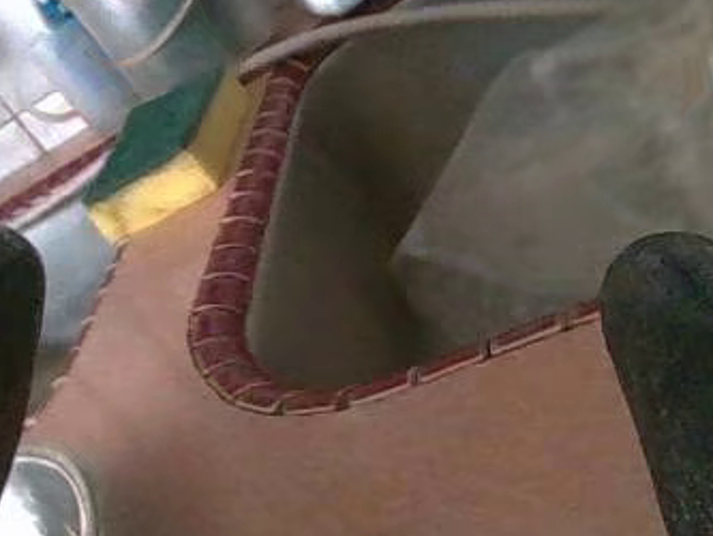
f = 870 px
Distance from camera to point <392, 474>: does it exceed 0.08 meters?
Yes
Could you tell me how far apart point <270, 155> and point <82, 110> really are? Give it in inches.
8.9 inches
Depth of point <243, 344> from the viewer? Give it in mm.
292 millimeters
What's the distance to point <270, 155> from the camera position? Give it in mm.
399 millimeters
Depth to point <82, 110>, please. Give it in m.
0.563 meters
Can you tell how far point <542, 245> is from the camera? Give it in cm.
41.0 centimeters
